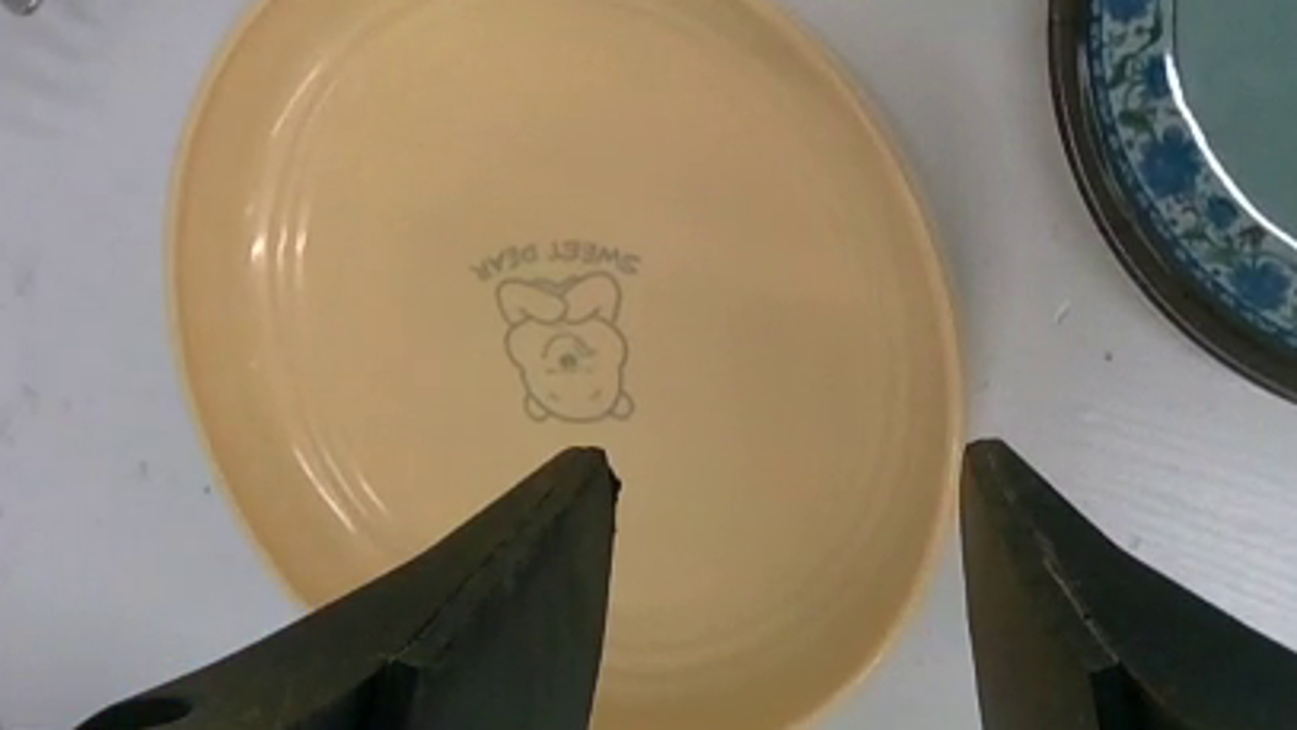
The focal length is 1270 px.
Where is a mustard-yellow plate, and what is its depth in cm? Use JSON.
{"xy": [527, 186], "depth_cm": 28.6}
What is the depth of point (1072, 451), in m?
0.274
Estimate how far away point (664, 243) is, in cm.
28.0
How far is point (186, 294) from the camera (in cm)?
30.0
